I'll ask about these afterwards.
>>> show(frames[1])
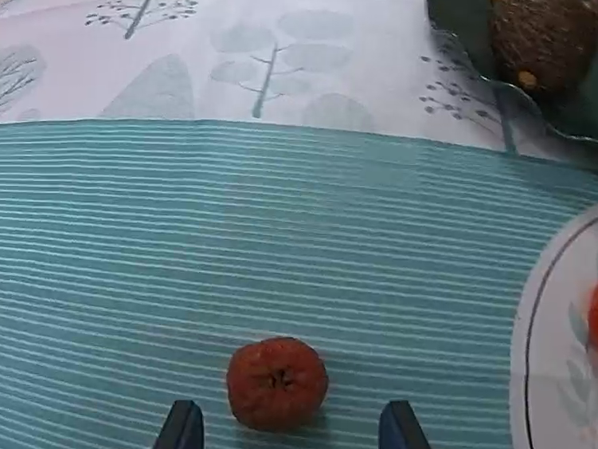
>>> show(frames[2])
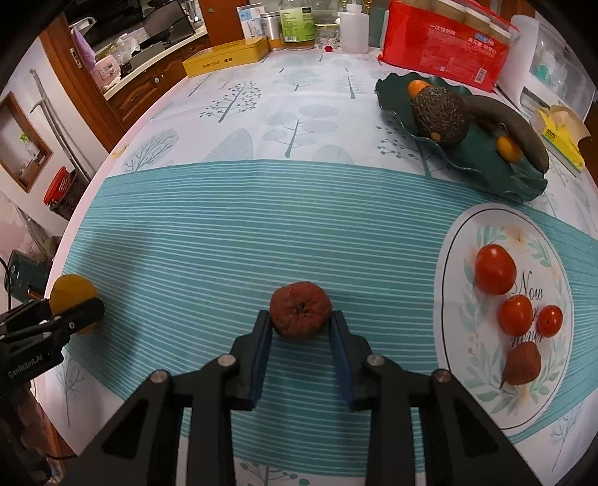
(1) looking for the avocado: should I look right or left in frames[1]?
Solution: Right
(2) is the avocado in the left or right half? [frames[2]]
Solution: Right
